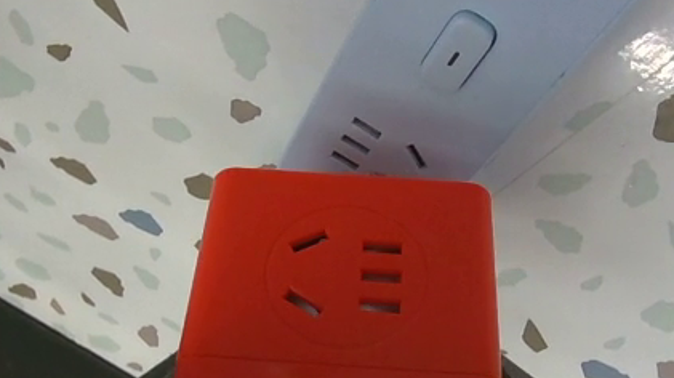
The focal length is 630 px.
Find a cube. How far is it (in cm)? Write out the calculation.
Pixel: (340, 335)
Edges: (182, 333), (499, 353)
Size in the image = √((499 - 182)² + (353 - 333)²) = 318 px
Real size ≈ 5.8 cm
Distance from the camera = focal length × real size / size in the image = 630 × 5.8 / 318 = 11.5 cm
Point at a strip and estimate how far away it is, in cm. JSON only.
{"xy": [508, 15], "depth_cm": 12.5}
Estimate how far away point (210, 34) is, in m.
0.181
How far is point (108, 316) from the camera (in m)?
0.324
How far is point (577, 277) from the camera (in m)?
0.207
